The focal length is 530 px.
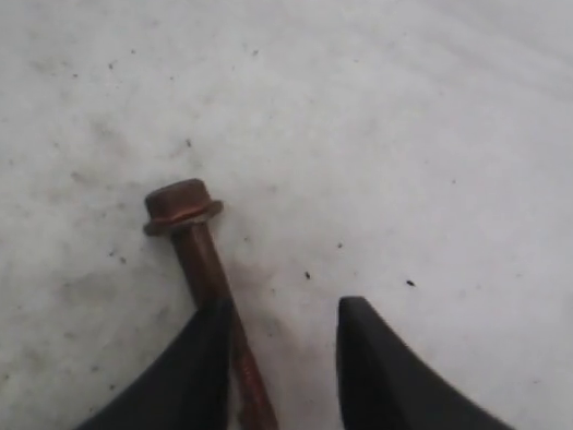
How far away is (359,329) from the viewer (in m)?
0.100

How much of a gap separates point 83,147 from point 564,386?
0.509ft

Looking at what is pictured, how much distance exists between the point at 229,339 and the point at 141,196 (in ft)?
0.165

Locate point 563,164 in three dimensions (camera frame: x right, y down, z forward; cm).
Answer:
(8.1, -1.5, 15.7)

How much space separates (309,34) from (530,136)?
0.071 metres

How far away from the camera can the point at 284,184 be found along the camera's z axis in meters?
0.144

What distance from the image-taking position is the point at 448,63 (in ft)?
0.485

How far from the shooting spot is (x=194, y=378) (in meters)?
0.084

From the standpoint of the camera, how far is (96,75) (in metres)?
0.133

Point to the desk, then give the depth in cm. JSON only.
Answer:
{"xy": [461, 115], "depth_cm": 15.0}

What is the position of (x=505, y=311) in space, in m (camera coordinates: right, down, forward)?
(0.065, 0.028, 0.160)

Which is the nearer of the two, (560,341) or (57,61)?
(57,61)

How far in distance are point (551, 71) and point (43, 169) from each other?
0.142m

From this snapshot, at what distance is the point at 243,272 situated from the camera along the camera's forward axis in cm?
14.5

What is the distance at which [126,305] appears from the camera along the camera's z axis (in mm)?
141

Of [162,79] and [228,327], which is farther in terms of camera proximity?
[162,79]

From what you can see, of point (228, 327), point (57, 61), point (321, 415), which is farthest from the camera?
point (321, 415)

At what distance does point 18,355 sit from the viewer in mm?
138

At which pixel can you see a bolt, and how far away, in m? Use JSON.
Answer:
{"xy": [199, 260], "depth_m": 0.136}
